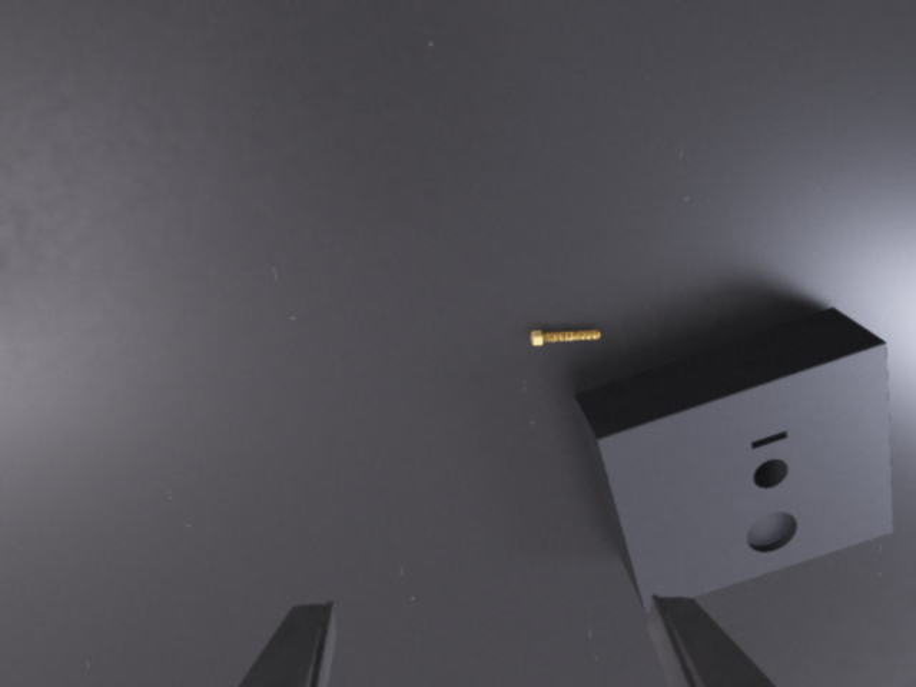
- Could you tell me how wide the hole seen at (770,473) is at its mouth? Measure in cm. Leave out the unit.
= 2.1
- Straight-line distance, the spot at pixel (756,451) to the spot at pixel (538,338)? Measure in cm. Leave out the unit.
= 13.8
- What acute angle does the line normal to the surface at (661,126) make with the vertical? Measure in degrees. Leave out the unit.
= 0
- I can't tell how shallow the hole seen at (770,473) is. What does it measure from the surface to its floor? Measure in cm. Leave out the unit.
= 1.7
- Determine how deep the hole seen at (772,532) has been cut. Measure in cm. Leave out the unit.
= 0.6
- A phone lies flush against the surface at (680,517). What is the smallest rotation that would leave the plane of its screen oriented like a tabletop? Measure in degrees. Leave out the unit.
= 0
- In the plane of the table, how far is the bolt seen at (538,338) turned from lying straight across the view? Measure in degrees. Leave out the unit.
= 0
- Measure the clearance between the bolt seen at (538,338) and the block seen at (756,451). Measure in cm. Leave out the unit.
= 3.4
